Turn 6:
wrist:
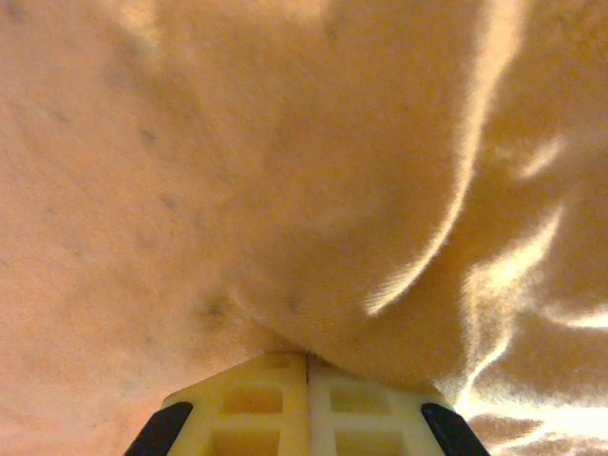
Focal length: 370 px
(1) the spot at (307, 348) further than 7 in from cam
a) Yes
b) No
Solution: b
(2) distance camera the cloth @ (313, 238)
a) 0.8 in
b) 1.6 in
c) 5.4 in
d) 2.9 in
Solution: d
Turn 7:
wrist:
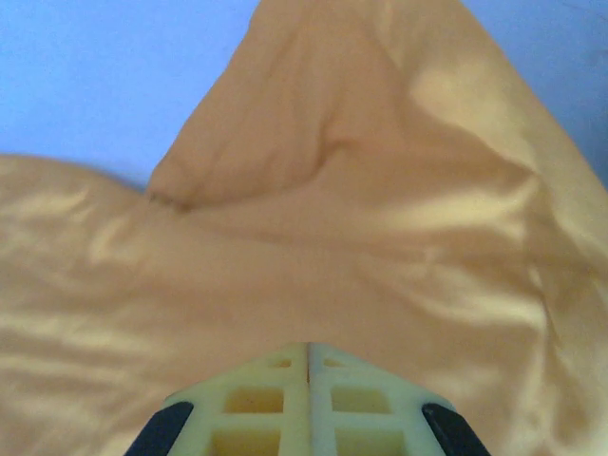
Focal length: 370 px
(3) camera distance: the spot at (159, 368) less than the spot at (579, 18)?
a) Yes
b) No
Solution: b
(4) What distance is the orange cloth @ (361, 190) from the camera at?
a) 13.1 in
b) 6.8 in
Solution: b
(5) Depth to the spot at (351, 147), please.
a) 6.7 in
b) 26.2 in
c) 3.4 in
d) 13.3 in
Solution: a
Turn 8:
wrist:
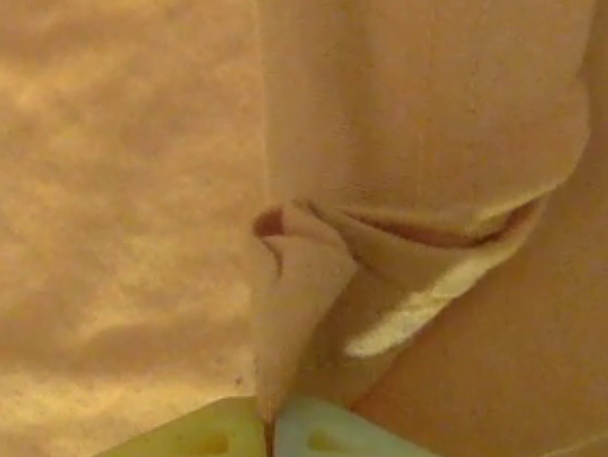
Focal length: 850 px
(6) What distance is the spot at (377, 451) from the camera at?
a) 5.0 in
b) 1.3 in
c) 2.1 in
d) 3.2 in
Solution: d
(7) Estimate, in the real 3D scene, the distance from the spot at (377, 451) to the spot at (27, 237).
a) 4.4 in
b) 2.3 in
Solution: a
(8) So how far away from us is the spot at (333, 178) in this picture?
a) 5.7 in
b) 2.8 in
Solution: a
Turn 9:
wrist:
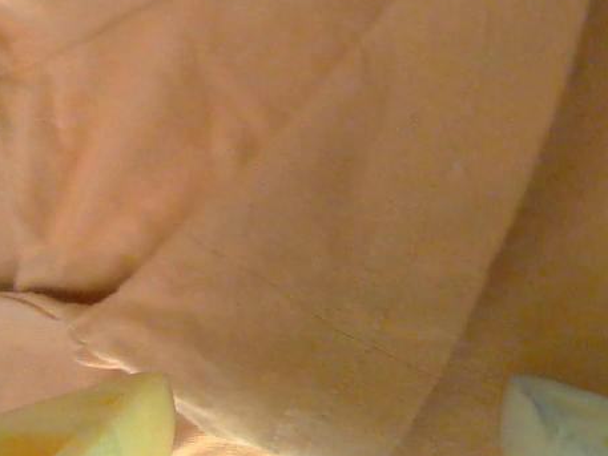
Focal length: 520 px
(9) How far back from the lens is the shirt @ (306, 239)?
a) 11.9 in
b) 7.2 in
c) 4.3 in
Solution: c
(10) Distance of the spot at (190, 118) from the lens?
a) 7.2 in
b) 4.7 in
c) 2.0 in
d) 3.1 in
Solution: b
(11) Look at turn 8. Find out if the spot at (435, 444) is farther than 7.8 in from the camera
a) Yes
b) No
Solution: b
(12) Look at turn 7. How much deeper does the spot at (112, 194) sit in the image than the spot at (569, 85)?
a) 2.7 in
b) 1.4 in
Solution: b
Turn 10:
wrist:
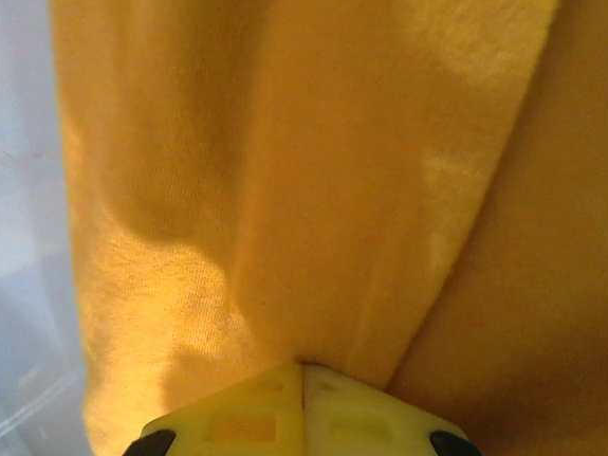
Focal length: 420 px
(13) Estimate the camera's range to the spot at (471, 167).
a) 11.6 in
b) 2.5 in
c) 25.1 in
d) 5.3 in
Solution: b
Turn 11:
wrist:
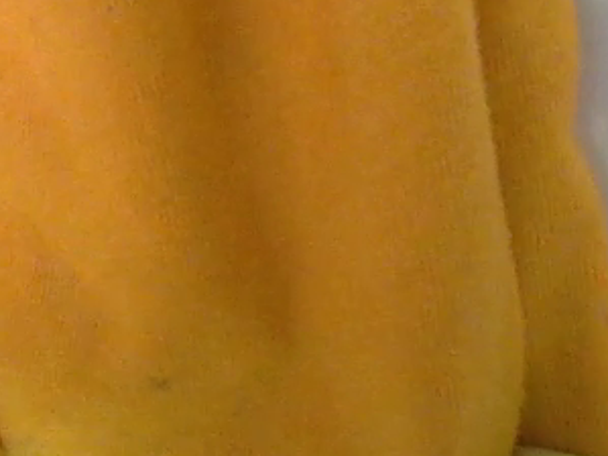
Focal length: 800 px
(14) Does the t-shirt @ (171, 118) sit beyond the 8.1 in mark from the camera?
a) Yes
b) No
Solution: b
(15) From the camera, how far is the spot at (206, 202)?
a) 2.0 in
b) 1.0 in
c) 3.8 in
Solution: c
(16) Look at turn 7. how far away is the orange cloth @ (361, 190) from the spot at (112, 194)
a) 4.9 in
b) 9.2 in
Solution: a
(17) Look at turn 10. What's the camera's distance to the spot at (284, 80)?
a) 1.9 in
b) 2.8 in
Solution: b
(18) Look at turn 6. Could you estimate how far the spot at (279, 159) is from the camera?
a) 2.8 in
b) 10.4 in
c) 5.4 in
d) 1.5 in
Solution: a
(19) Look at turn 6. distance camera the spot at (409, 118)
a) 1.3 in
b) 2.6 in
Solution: b
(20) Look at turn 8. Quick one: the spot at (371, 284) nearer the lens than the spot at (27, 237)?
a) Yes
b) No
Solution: a
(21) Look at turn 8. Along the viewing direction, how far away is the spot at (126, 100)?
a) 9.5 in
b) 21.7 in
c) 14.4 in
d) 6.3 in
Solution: d
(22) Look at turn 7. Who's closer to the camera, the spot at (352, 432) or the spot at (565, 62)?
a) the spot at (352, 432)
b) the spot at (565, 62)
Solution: a
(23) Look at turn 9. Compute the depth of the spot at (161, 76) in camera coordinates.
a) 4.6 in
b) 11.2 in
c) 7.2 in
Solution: a
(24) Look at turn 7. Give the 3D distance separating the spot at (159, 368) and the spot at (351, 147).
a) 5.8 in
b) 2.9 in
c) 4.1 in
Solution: a
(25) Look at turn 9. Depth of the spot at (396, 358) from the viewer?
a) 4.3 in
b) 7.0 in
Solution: a
